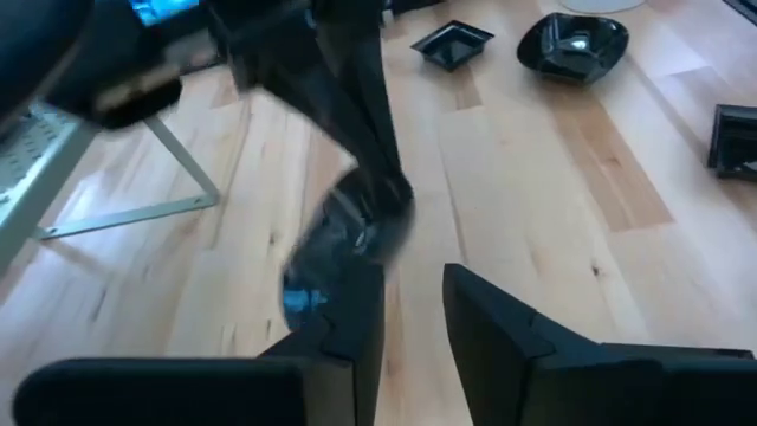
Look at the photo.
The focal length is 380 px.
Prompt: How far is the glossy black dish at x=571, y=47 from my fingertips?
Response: 30.6 cm in a straight line.

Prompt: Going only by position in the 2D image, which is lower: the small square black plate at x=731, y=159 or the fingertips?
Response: The fingertips are lower in the 2D image.

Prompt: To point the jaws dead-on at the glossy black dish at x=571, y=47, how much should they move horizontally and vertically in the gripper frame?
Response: The gripper should go 15.0 cm to the right and 8.0 cm up.

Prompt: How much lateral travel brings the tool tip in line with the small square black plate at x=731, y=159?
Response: 21.0 cm to the right, approximately.

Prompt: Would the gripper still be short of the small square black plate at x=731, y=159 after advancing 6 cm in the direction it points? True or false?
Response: True.

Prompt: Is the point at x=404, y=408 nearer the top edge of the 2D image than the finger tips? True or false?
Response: False.

